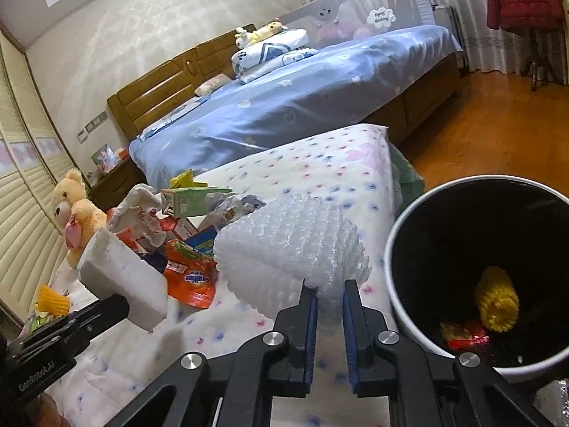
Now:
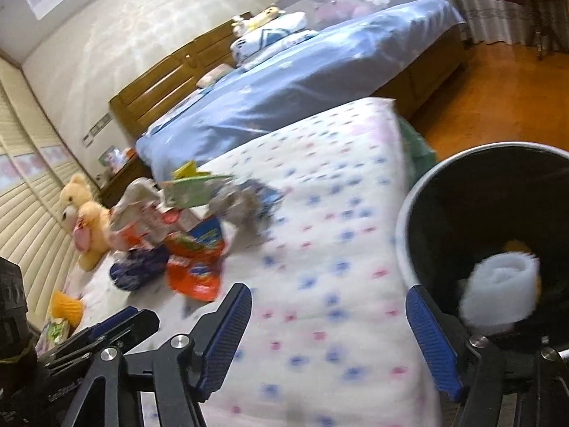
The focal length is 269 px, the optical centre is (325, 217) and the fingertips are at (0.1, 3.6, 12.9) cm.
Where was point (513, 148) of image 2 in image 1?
[496, 181]
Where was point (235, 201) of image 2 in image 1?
[235, 215]
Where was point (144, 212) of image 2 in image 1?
[143, 217]
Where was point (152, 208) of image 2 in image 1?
[151, 214]
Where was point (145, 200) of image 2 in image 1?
[145, 206]
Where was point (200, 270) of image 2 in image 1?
[196, 278]
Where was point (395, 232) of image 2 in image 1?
[383, 254]
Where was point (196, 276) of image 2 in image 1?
[192, 283]
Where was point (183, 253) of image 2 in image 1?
[180, 260]
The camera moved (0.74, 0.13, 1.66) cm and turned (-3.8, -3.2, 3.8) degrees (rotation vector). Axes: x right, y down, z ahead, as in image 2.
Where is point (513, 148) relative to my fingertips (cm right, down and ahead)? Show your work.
In image 1: (496, 181)
Lens distortion: too large to triangulate
Depth ≈ 19.3 cm
Right of the camera ≈ 17.0 cm
Down from the camera ≈ -6.2 cm
Offset = (right, down, depth) − fingertips = (17.0, -6.2, 19.3) − (0.1, 3.6, 12.9) = (16.9, -9.8, 6.4) cm
Between the fingers? no
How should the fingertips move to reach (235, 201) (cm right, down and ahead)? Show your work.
In image 1: (235, 215)
Lens distortion: too large to triangulate
Depth ≈ 20.5 cm
Right of the camera ≈ -7.1 cm
Down from the camera ≈ -1.3 cm
Offset = (right, down, depth) − fingertips = (-7.1, -1.3, 20.5) − (0.1, 3.6, 12.9) = (-7.2, -4.9, 7.6) cm
Between the fingers? no
